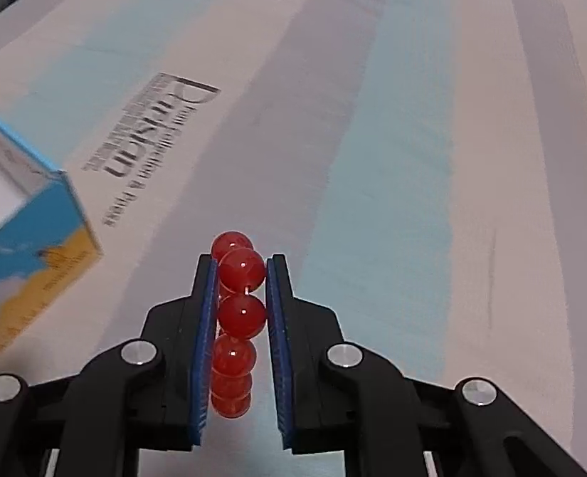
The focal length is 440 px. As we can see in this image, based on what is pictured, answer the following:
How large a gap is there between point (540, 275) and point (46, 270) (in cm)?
48.8

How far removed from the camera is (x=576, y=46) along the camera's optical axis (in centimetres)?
72.4

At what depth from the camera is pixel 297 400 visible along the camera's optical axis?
2.90 inches

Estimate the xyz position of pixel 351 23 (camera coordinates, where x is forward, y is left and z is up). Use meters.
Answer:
(0.692, -0.109, 0.368)

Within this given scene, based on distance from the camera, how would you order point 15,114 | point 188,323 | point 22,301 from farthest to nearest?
point 15,114, point 22,301, point 188,323

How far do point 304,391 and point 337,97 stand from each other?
54.3cm

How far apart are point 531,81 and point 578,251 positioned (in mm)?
351

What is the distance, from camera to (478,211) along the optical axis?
479 mm

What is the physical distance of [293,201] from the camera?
0.459m

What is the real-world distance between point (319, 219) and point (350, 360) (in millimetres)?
372

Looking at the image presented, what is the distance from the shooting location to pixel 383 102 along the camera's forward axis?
57.6cm

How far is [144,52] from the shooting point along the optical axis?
594 mm

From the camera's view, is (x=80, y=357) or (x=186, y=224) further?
(x=186, y=224)

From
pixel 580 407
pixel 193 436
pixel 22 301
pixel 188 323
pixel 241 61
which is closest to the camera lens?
pixel 193 436

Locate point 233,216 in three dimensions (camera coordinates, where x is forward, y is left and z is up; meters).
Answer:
(0.438, 0.060, 0.022)

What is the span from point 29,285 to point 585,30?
1107 millimetres

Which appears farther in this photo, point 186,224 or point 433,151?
point 433,151

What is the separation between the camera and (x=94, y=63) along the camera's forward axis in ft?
1.872

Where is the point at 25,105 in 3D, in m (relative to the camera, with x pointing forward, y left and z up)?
(0.501, 0.368, 0.173)

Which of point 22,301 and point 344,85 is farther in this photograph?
point 344,85

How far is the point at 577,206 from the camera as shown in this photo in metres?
0.500

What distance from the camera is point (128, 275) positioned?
38.0 cm

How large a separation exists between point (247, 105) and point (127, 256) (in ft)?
0.862
